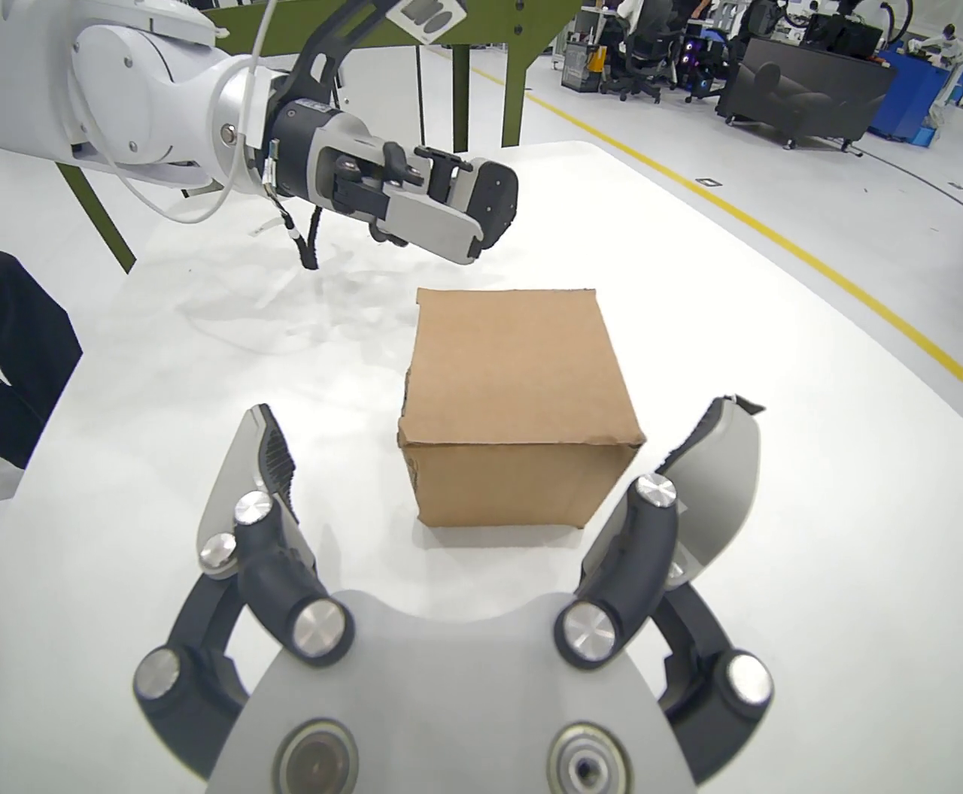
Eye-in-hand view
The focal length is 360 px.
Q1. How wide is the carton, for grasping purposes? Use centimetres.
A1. It measures about 8.0 cm.

